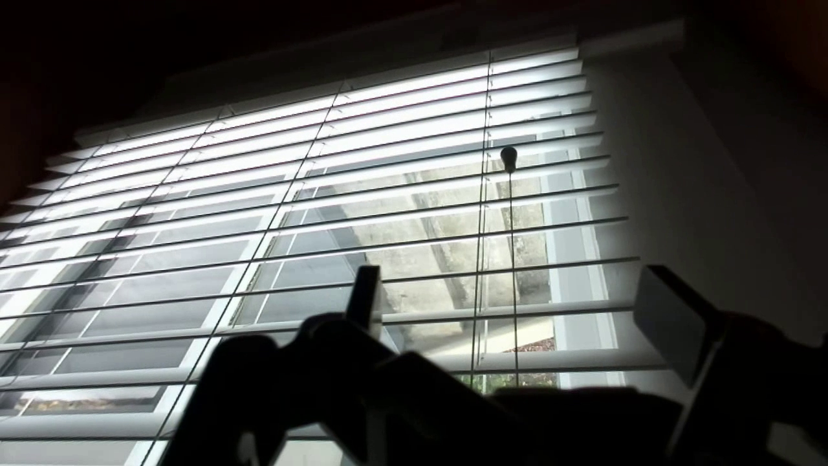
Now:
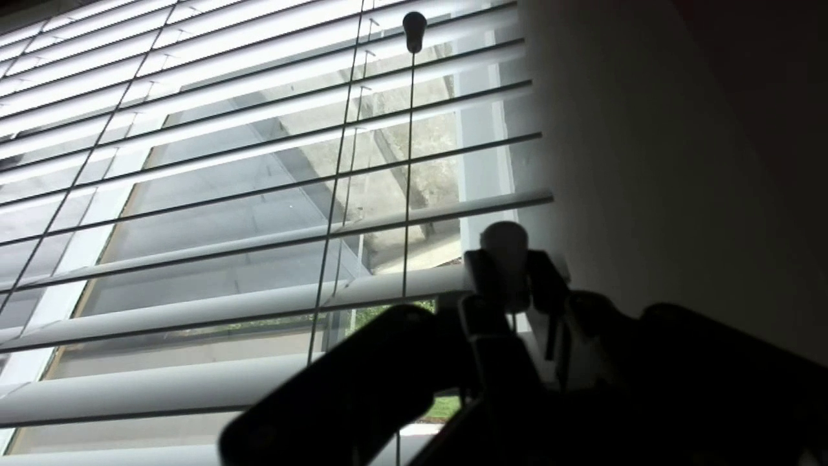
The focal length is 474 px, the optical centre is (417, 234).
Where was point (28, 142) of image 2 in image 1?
[199, 221]
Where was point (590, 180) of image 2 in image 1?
hidden
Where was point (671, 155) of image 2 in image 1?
[739, 280]
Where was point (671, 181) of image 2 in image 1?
[740, 300]
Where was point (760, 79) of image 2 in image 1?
[809, 227]
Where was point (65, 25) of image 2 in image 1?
[220, 130]
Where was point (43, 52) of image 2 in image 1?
[203, 149]
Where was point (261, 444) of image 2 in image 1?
on the gripper
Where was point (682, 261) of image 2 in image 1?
hidden
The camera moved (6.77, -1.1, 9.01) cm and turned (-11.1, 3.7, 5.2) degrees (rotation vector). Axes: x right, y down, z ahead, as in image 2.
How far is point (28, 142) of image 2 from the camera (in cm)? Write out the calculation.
Match in image 1: (199, 221)
Lens distortion: small
Corrected for the turn = (199, 221) rotated by (11.1, -3.7, -5.2) degrees = (151, 148)
Parallax in x = 151 - 28 = 123 px
Pixels from centre = 151 - 417 = -266 px
Depth = (focal length * move right - pixels from centre * move ahead) / parallax = (474 * 6.77 - (-266) * 9.01) / 123 = (3208.98 - (-2396.66)) / 123 = 5605.64 / 123 = 45.6 cm
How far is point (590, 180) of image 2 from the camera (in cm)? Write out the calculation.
Match in image 1: hidden, so can't triangulate
Estimated depth ≈ 27.7 cm
